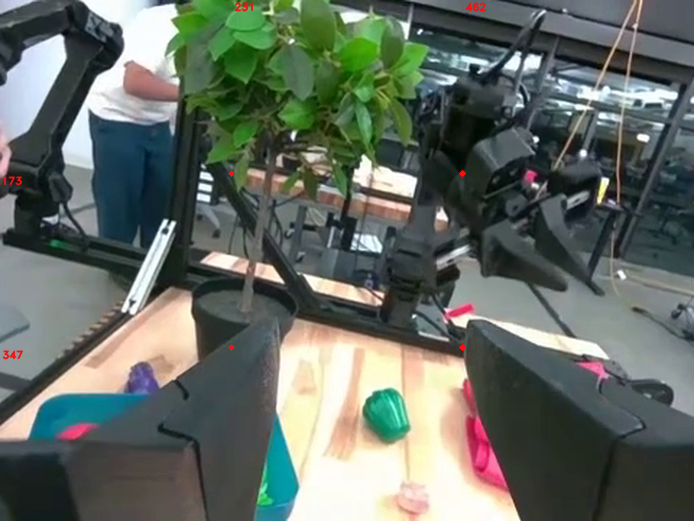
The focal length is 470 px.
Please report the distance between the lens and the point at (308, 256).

3.205m

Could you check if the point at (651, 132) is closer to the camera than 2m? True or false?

false

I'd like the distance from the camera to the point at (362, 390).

0.590m

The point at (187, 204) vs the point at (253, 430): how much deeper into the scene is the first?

0.610m

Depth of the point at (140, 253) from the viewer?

0.773m

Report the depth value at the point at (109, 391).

0.483m

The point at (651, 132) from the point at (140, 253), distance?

4.619m

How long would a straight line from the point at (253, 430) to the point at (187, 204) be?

0.658m

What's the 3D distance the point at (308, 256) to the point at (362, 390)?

2.637m

